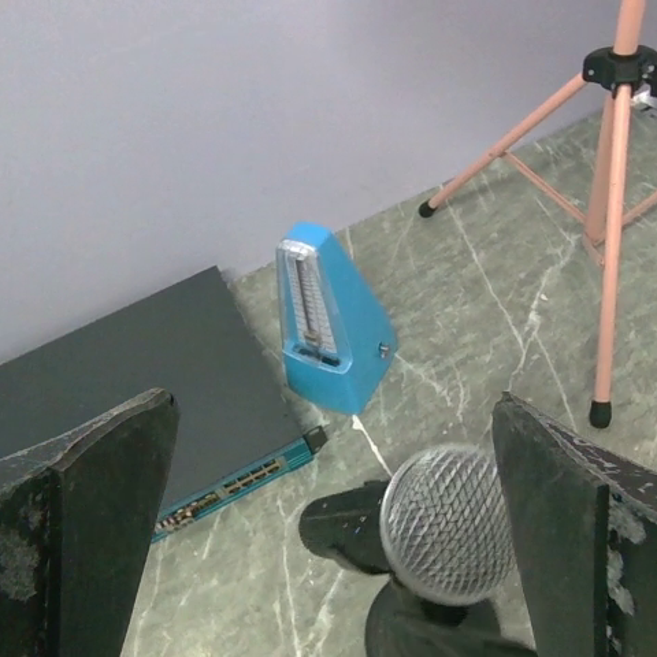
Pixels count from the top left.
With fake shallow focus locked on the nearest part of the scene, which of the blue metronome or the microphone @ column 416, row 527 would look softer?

the blue metronome

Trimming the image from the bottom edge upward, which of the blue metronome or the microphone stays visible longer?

the blue metronome

